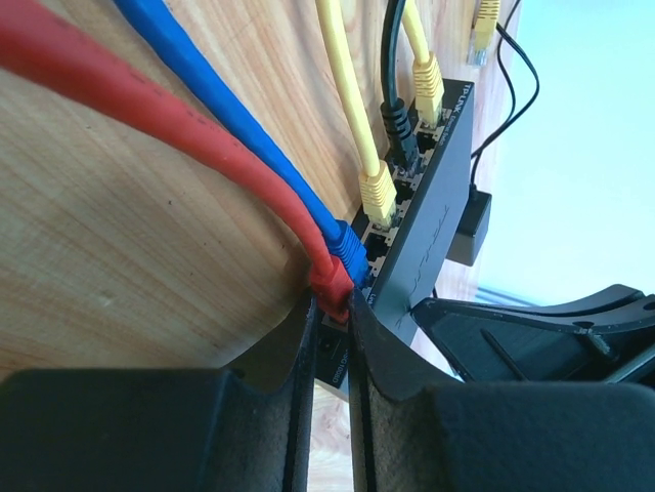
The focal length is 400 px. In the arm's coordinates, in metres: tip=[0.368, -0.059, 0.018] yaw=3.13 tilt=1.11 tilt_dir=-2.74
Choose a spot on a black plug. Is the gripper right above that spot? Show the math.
Black plug: pixel (403, 144)
Going straight down, the gripper lands at: (331, 303)
Error right in the image ≈ 0.052 m
Error up in the image ≈ 0.050 m
Image right, in the arm's axes = (cos(yaw), sin(yaw)) = (cos(3.13), sin(3.13)) = (-1.000, 0.012)
Image up, in the arm's axes = (-sin(yaw), cos(yaw)) = (-0.012, -1.000)
Move = error right × image right + error up × image up = 0.052 × (-1.000, 0.012) + 0.050 × (-0.012, -1.000) = (-0.053, -0.049) m
Target = tip + move = (0.368, -0.059) + (-0.053, -0.049) = (0.315, -0.108) m
Length of the move = √((-0.053)² + (-0.049)²) = 0.072 m
Lined up (within 0.02 m)? 0.072 ≥ 0.02, so no
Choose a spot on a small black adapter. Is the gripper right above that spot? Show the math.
Small black adapter: pixel (474, 222)
Going straight down, the gripper lands at: (331, 303)
Error right in the image ≈ 0.225 m
Error up in the image ≈ -0.052 m (measured in the arm's xy plane; from this camera angle, the point appears above the landing spot)
Image right, in the arm's axes = (cos(yaw), sin(yaw)) = (cos(3.13), sin(3.13)) = (-1.000, 0.012)
Image up, in the arm's axes = (-sin(yaw), cos(yaw)) = (-0.012, -1.000)
Move = error right × image right + error up × image up = 0.225 × (-1.000, 0.012) + (-0.052) × (-0.012, -1.000) = (-0.224, 0.055) m
Target = tip + move = (0.368, -0.059) + (-0.224, 0.055) = (0.144, -0.004) m
Length of the move = √((-0.224)² + 0.055²) = 0.231 m
Lined up (within 0.02 m)? 0.231 ≥ 0.02, so no
